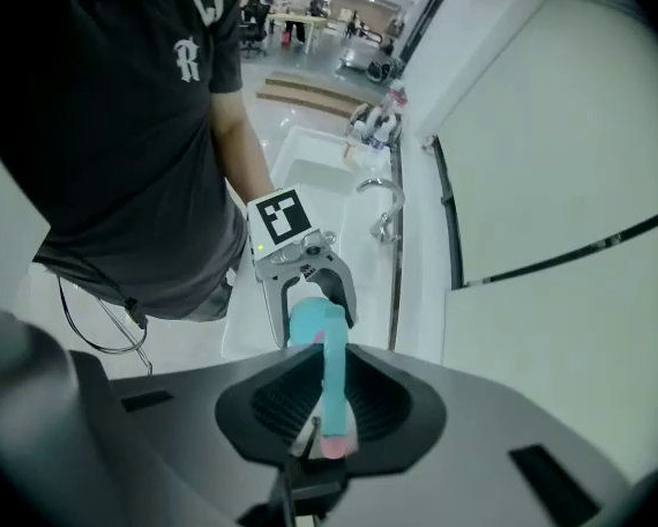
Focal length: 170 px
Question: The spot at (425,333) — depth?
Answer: 1074 mm

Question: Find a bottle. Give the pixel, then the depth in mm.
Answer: (305,321), 198 mm

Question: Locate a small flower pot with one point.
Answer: No small flower pot in this image

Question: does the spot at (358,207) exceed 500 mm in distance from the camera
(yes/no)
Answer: Yes

